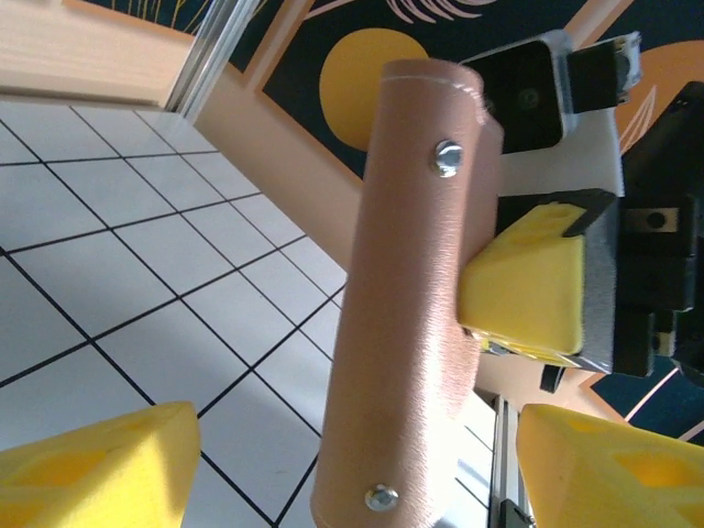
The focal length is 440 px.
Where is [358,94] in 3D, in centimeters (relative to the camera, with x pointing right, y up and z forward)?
(1.2, 26.5, 66.7)

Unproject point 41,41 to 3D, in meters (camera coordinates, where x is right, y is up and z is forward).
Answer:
(-0.355, 0.259, 0.496)

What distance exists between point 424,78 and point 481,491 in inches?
20.59

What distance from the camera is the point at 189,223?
20.52 inches

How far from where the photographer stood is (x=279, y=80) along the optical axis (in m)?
0.701

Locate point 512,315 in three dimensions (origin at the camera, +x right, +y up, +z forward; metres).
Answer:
(0.044, -0.013, 0.117)

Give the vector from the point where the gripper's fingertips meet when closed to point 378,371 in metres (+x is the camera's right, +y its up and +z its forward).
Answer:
(0.006, 0.009, 0.012)

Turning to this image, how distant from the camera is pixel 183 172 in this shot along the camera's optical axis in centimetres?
59.3

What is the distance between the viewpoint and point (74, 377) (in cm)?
30.8

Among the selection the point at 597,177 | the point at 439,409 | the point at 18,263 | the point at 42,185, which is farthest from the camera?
the point at 42,185

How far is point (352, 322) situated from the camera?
0.109 metres

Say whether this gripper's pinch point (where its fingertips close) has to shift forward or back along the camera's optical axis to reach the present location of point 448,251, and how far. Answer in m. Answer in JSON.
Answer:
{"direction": "forward", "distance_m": 0.017}

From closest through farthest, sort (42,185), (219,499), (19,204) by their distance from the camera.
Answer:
(219,499) < (19,204) < (42,185)

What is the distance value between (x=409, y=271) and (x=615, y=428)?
0.053 m

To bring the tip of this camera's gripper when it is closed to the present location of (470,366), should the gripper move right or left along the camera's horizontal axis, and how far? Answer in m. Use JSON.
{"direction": "right", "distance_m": 0.032}

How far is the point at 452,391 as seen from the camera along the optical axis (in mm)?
113

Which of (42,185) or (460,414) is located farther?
(42,185)

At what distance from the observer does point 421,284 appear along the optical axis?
108 mm

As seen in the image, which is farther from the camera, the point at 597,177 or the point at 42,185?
the point at 42,185

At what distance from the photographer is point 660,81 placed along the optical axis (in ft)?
1.749

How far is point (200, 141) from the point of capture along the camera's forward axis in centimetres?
69.0

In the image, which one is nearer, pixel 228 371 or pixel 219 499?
pixel 219 499

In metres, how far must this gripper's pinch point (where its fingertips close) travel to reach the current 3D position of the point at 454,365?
0.035

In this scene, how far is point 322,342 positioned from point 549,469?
44.7 centimetres

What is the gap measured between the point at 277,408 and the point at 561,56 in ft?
1.160

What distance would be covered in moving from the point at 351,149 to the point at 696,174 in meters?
0.538

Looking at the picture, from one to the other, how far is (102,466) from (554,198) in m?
0.159
